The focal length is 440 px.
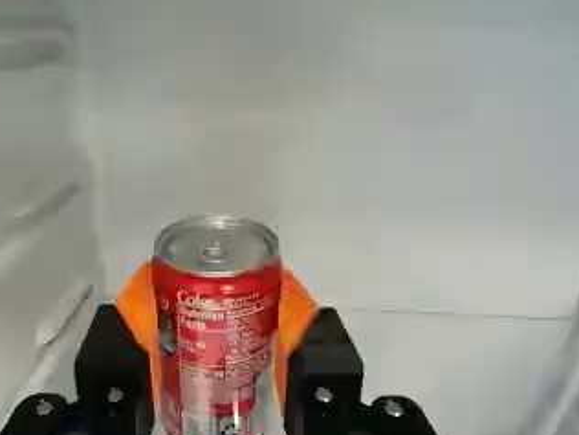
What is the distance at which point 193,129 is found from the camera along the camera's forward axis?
299 mm

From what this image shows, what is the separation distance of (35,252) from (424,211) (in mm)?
258

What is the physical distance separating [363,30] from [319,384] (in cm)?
22.6

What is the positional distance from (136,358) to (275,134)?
0.203m

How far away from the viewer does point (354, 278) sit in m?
0.345

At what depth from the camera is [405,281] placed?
1.140 feet

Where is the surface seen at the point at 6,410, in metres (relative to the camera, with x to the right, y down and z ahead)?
(-0.148, 0.102, 0.211)

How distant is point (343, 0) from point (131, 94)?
15.0 cm

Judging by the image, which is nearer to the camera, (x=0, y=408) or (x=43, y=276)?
(x=0, y=408)

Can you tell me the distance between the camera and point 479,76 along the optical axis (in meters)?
0.296

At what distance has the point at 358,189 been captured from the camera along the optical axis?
320 mm

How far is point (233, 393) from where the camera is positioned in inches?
7.33

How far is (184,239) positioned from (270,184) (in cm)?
14.1

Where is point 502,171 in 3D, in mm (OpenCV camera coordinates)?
(141, -31, 320)

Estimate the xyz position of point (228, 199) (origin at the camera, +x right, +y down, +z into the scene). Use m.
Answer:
(-0.046, -0.013, 0.319)

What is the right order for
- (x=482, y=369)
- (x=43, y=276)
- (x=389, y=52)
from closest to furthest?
(x=43, y=276) < (x=389, y=52) < (x=482, y=369)

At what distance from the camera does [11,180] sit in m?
0.209

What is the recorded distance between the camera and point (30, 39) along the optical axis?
8.71 inches

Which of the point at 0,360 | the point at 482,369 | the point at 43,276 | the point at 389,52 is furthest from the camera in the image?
the point at 482,369

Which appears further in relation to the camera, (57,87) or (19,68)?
(57,87)

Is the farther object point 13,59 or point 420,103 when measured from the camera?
point 420,103

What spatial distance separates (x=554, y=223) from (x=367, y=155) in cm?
14.0

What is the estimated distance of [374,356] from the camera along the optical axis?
0.372 m
